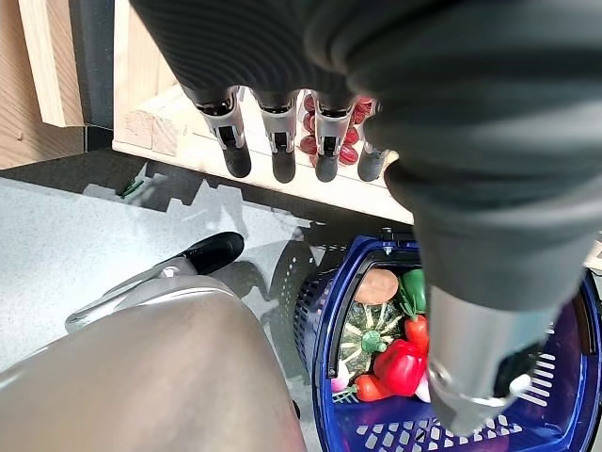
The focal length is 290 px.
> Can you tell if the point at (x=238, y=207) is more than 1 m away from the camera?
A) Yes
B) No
B
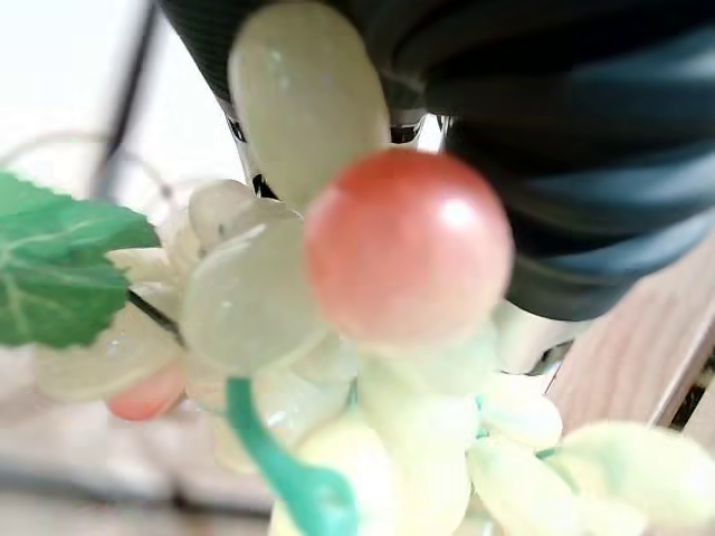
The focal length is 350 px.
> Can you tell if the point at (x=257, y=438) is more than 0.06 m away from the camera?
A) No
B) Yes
B
